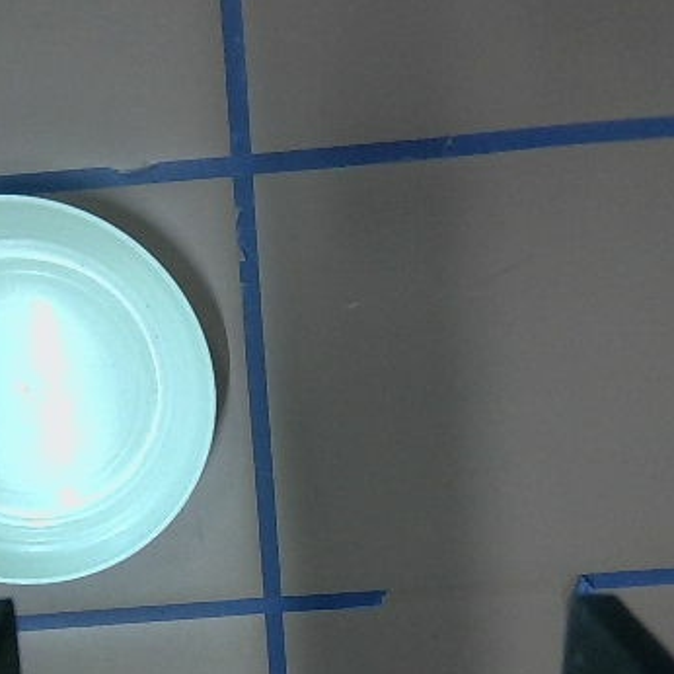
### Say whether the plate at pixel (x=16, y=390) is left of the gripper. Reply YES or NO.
YES

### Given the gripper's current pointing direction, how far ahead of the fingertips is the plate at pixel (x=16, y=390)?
30.8 cm

